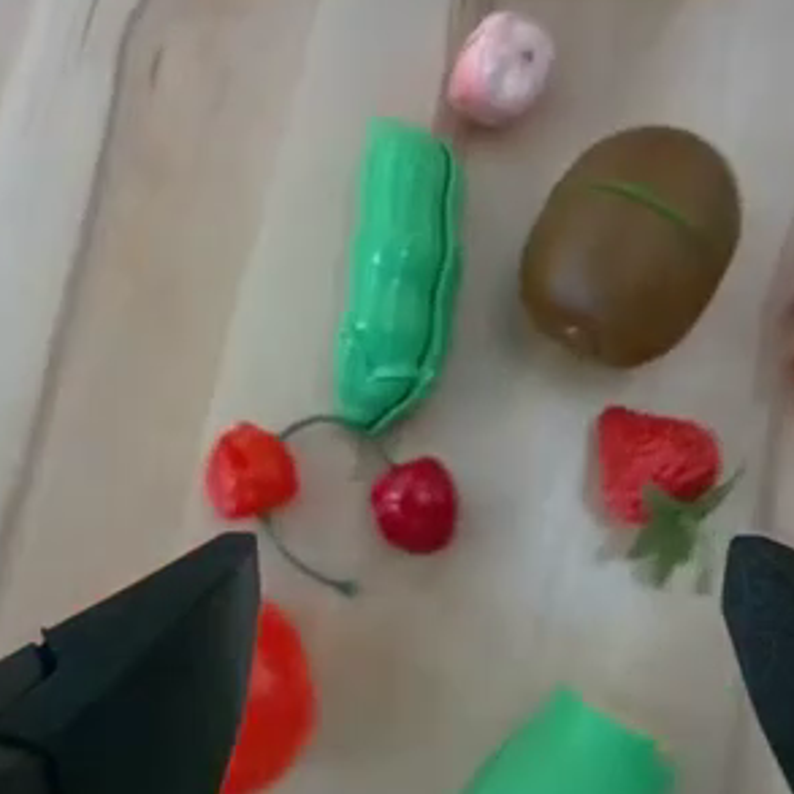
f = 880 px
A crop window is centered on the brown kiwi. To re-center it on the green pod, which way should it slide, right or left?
Left

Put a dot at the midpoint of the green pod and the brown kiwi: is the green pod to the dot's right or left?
Left

